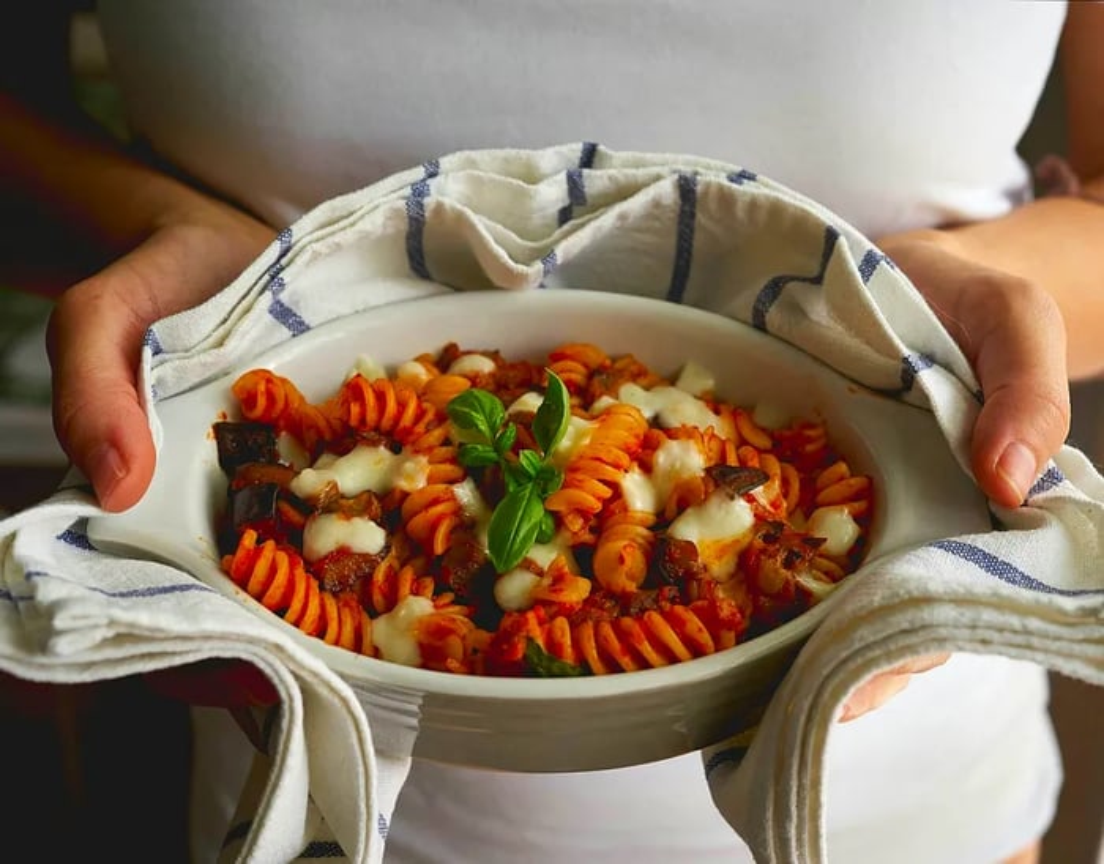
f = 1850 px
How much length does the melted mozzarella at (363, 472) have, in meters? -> 0.044 meters.
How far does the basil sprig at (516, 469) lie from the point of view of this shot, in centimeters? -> 58.2 centimeters.
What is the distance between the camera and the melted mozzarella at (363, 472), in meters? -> 0.599 meters.
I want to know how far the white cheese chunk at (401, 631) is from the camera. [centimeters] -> 54.5 centimeters.
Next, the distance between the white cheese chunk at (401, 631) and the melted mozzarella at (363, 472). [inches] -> 2.8 inches.
